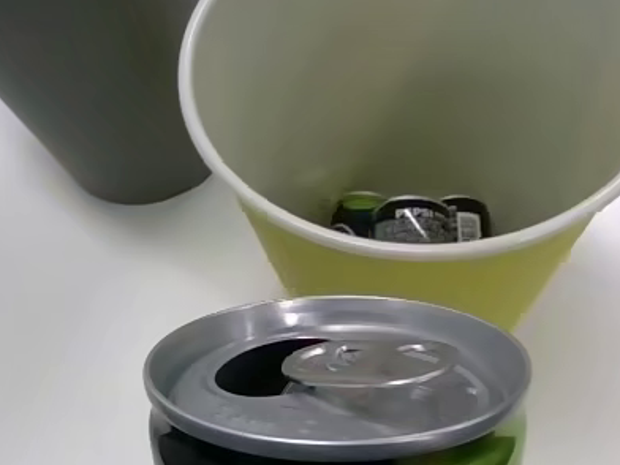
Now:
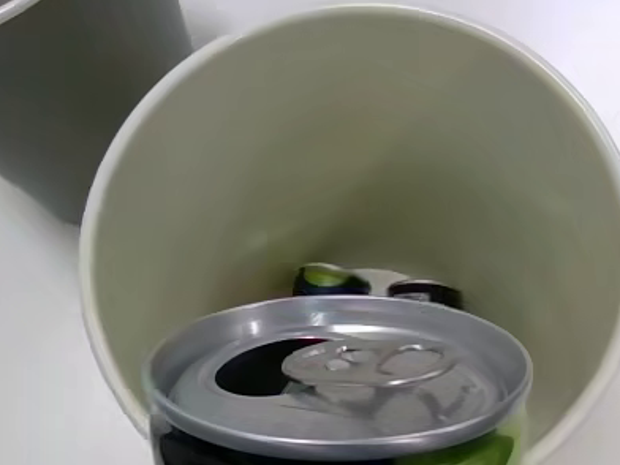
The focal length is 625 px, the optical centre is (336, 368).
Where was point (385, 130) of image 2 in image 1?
[416, 30]
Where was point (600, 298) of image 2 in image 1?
out of view
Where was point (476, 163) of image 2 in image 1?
[501, 46]
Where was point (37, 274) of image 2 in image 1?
[81, 248]
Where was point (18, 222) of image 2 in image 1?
[59, 206]
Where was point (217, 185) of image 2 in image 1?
[273, 83]
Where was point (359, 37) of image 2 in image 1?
out of view
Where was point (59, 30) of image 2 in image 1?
out of view
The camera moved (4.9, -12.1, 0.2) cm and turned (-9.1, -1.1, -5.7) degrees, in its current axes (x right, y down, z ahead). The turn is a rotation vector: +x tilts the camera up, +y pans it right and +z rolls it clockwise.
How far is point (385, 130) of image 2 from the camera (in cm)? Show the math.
Same point in image 1: (416, 30)
Lens distortion: small
Without the rotation = (416, 30) rotated by (9.1, 1.1, 5.7) degrees = (480, -101)
Shift in y = -101 - 130 = -231 px
Pixels from centre = -101 - 368 = -469 px
Depth = (focal length * move down - pixels from centre * move ahead) / shift = (625 * (-12.1) - (-469) * 0.2) / (-231) = (-7562.5 - (-93.8)) / (-231) = -7468.7 / (-231) = 32.3 cm
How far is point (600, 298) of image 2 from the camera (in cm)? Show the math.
Same point in image 1: out of view, so can't triangulate
Depth ≈ 24.2 cm
